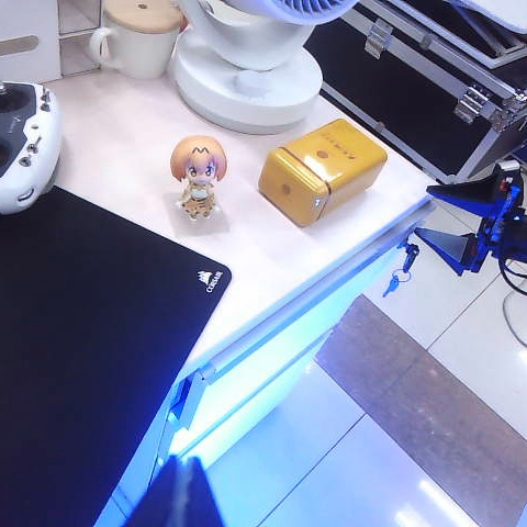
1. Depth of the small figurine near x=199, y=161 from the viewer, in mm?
474 mm
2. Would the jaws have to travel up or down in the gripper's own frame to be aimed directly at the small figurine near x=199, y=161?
down
